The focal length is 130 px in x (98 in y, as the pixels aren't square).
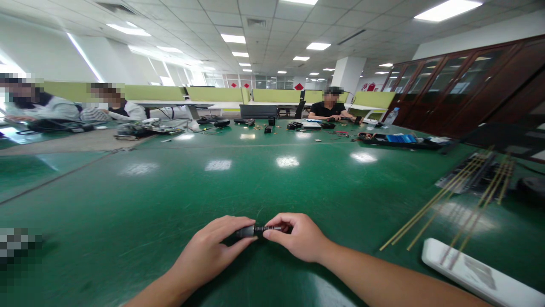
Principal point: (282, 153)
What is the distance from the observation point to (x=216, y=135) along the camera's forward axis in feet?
3.06

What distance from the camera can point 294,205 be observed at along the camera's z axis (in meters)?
0.37

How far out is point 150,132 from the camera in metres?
0.88

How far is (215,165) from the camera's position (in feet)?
1.81

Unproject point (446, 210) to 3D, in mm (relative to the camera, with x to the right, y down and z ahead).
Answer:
(431, 198, 347)

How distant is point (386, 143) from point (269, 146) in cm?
74.6

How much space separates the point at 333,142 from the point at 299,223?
29.03 inches

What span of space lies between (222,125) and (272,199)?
0.98 m

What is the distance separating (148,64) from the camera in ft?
20.86

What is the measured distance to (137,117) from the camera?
5.149ft

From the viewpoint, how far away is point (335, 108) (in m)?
1.67

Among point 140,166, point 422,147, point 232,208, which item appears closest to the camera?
point 232,208

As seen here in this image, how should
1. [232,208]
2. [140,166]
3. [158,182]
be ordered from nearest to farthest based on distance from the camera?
[232,208], [158,182], [140,166]

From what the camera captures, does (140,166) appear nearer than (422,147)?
Yes

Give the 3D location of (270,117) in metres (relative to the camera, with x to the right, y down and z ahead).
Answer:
(-0.106, -0.424, 1.142)

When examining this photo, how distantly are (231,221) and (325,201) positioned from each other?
26.7cm

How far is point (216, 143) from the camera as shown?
2.605ft

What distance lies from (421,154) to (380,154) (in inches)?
9.90

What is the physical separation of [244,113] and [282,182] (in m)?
1.41

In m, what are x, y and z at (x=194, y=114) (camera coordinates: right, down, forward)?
(-2.617, -1.565, 3.925)

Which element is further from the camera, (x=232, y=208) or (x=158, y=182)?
(x=158, y=182)

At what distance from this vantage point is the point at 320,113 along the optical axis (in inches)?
67.14
